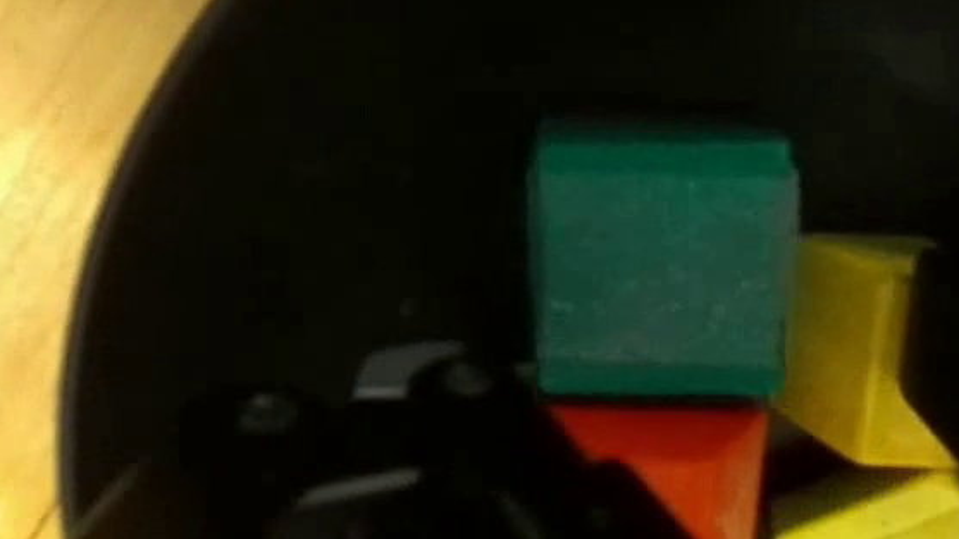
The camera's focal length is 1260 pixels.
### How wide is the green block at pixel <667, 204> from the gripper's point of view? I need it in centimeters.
3.3 cm.

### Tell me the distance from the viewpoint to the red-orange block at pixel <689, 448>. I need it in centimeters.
15.9 cm.

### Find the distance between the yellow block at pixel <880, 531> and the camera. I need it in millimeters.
173 mm.

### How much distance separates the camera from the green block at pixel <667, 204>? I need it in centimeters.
15.8 cm.

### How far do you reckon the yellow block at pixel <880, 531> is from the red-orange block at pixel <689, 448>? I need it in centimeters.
3.4 cm.

